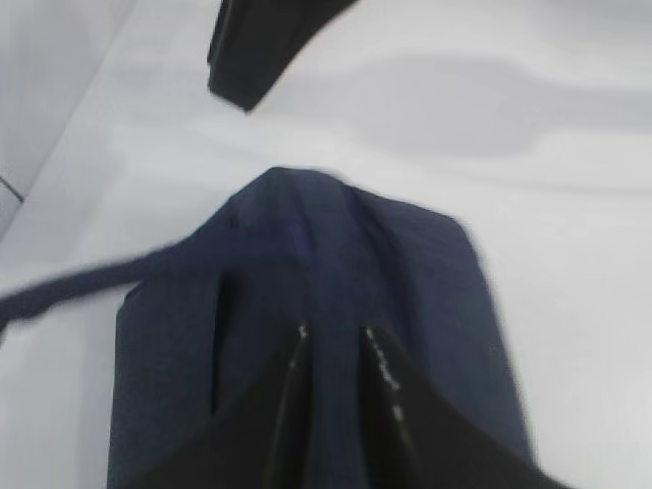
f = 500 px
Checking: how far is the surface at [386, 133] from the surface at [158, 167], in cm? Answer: Around 21.3 cm.
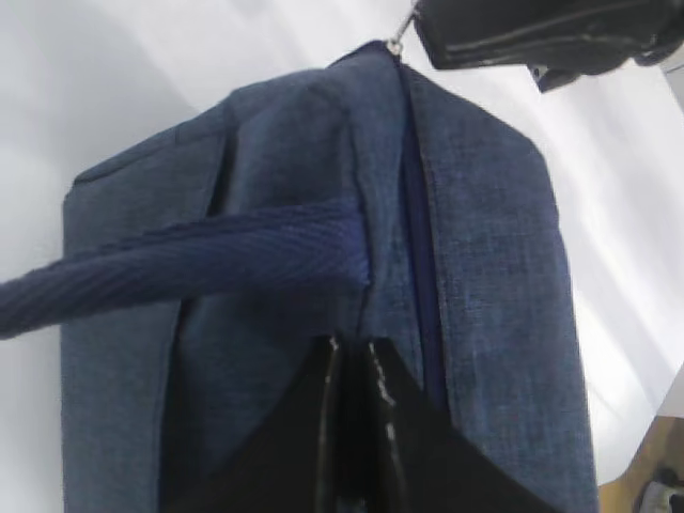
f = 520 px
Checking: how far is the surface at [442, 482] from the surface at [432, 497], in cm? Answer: Around 0.4 cm.
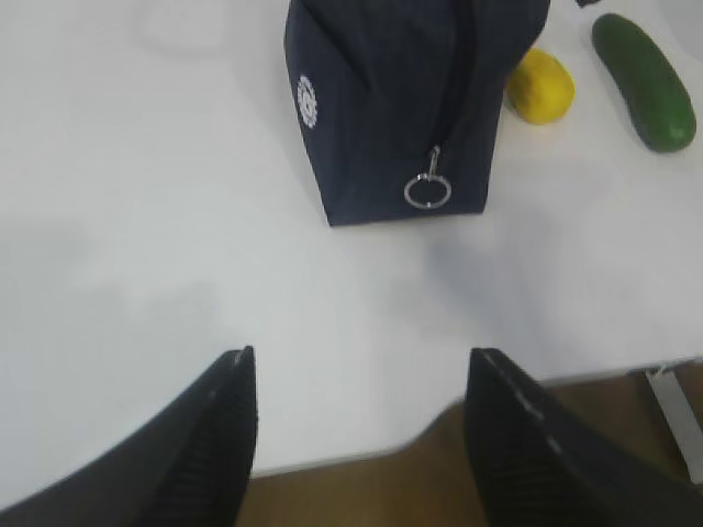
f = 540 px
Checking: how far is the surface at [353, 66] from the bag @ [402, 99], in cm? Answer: Around 3.2 cm.
